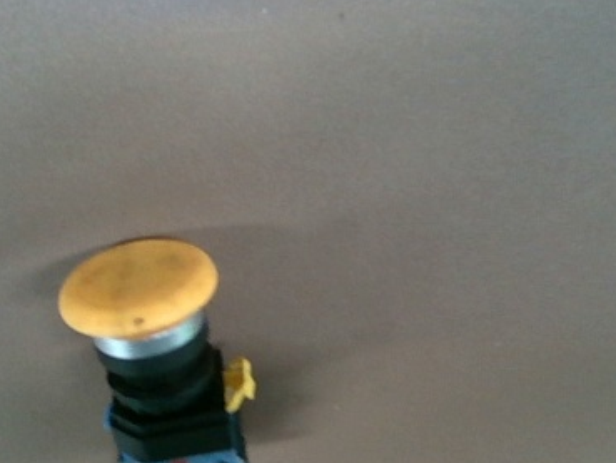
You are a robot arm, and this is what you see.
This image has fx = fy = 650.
### Compare the point at (521, 375) with the point at (493, 4): which one is closer to the camera?
The point at (493, 4).

### Could you work out the distance between the point at (20, 241) and the point at (521, 375)?
15.9 centimeters.

### If you measured straight from the point at (166, 211) to the point at (271, 131) with a ruler, what would you get?
3.5 centimeters.

### How far off is the point at (493, 4) from the point at (386, 127)?
3.8 centimeters.

### What's the depth of the point at (20, 241) in this frame?
16.7 centimeters.

### Report the depth value at the point at (386, 127).
17.1 centimeters.

